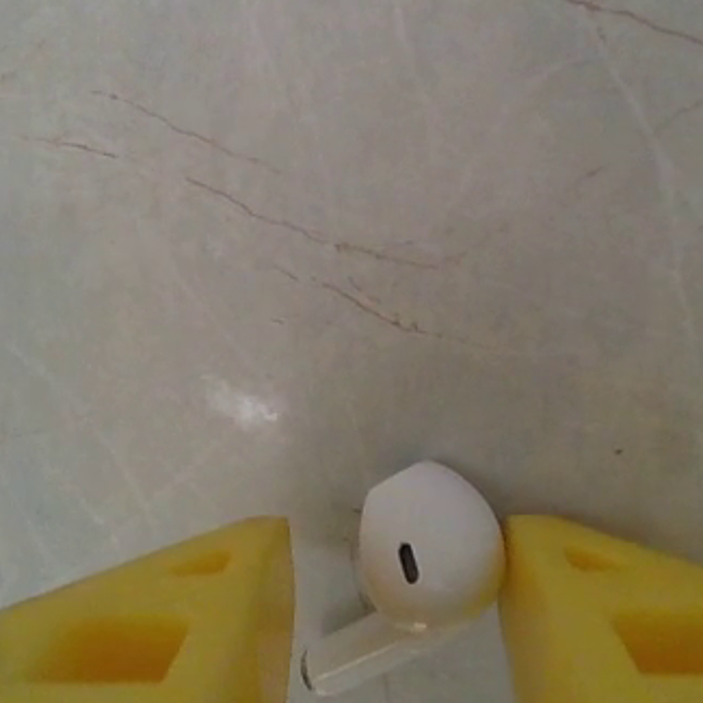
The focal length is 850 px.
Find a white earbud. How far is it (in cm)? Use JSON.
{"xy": [429, 561], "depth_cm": 8.6}
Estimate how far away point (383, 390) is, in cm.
9.2
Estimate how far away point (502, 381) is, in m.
0.088
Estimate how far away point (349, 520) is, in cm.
9.7
